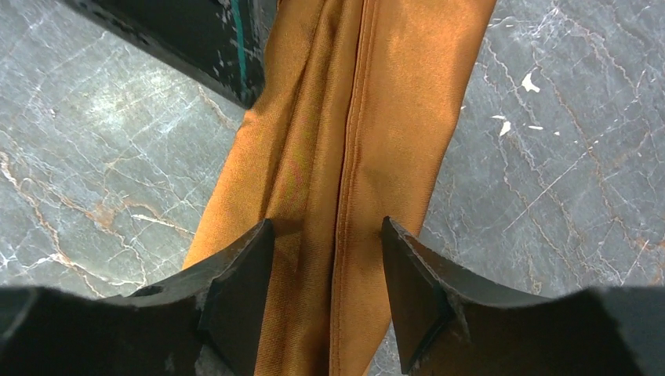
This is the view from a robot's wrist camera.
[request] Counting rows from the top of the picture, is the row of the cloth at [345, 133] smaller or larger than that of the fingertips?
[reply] Smaller
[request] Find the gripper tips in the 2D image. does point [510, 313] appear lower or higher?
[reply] Lower
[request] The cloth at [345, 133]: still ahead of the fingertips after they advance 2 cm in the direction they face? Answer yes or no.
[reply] Yes
